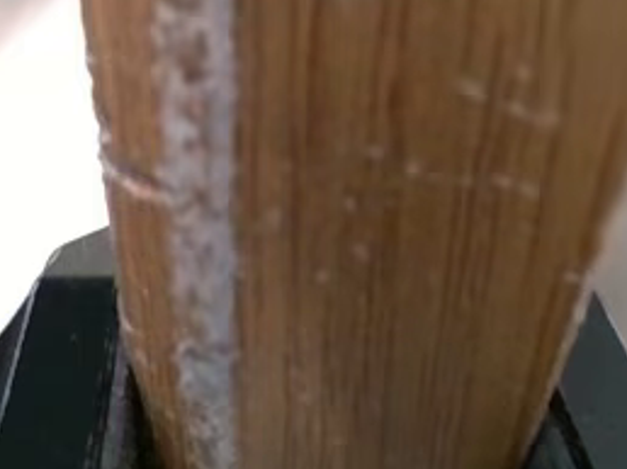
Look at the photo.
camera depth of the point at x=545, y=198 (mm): 53
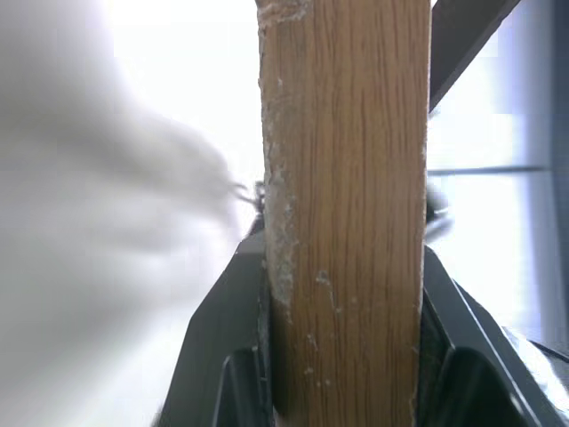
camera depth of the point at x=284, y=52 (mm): 58
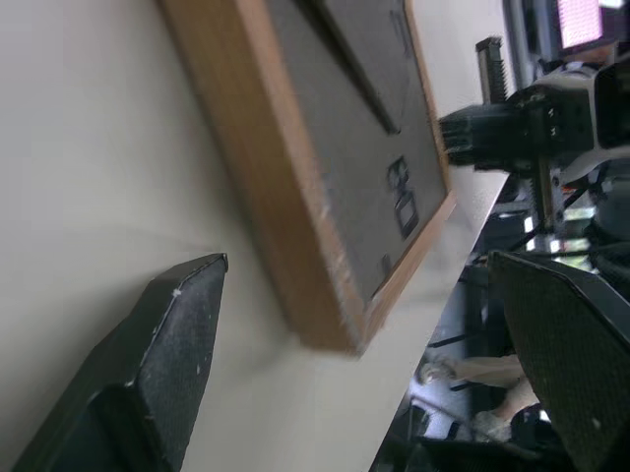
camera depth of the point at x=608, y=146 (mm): 212
